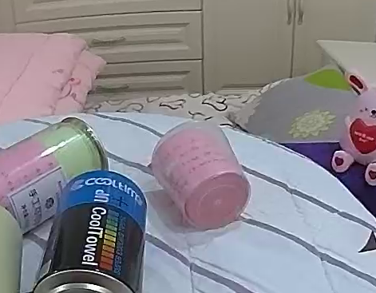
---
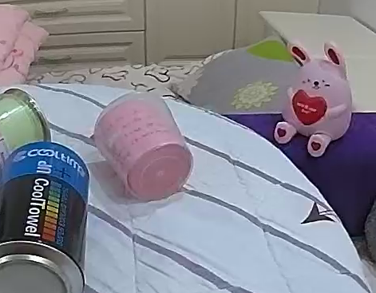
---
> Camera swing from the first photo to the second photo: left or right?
right
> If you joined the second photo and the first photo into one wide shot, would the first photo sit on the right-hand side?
no
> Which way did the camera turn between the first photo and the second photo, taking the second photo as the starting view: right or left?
left
